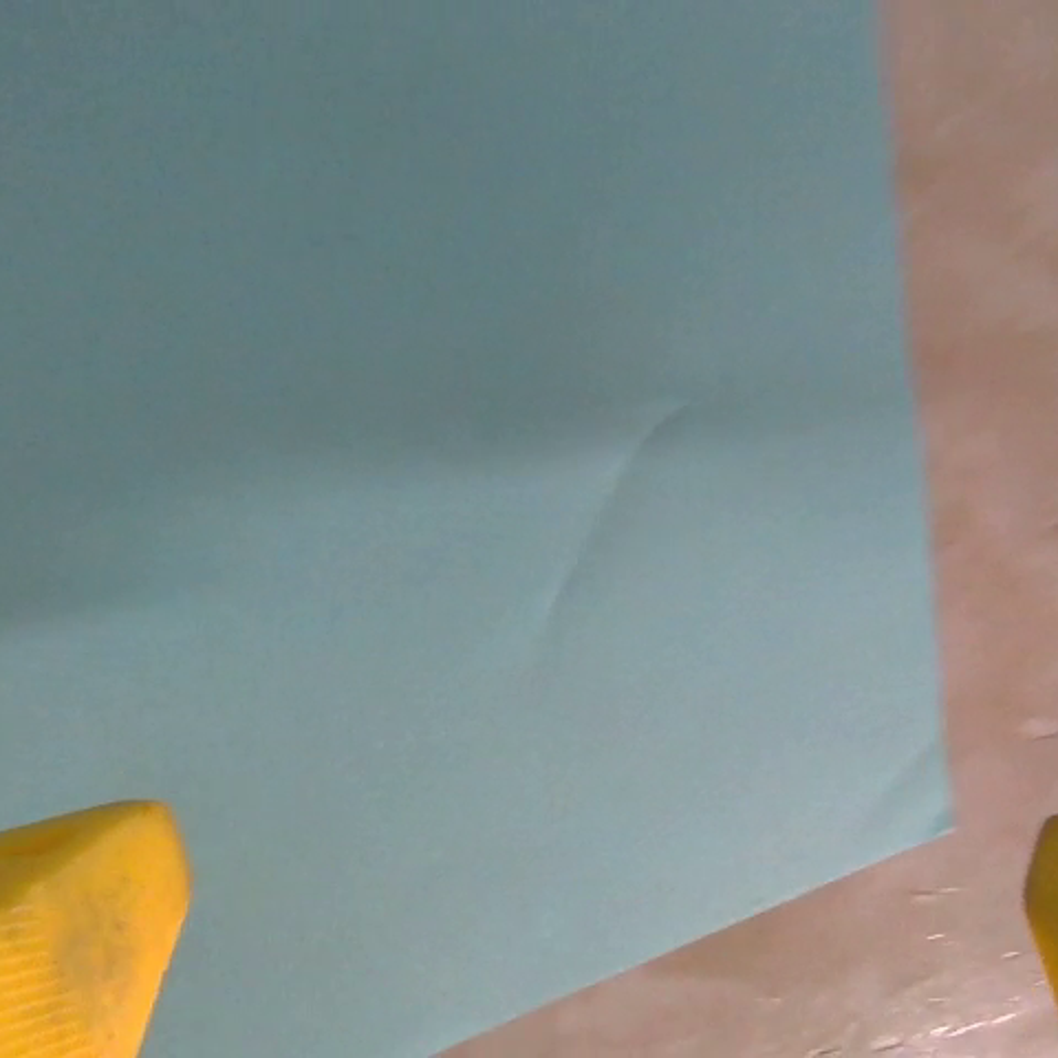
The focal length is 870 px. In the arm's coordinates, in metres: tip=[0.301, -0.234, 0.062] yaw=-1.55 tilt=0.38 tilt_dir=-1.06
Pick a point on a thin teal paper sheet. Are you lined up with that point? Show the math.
Thin teal paper sheet: at (415, 472)
Spot straight below the gripper: (498, 663)
Error right in the picture ~ -0.011 m
Error up in the picture ~ 0.032 m
Picture right, in the arm's axes = (cos(yaw), sin(yaw)) = (cos(-1.55), sin(-1.55)) = (0.021, -1.000)
Picture up, in the arm's axes = (-sin(yaw), cos(yaw)) = (1.000, 0.021)
Move = error right * picture right + error up * picture up = -0.011 * (0.021, -1.000) + 0.032 * (1.000, 0.021) = (0.032, 0.012) m
New position = tip + move = (0.301, -0.234) + (0.032, 0.012) = (0.333, -0.222) m
Length of the move = sqrt(0.032**2 + 0.012**2) = 0.034 m
Lined up (within 0.02 m)? 0.034 >= 0.02, so no
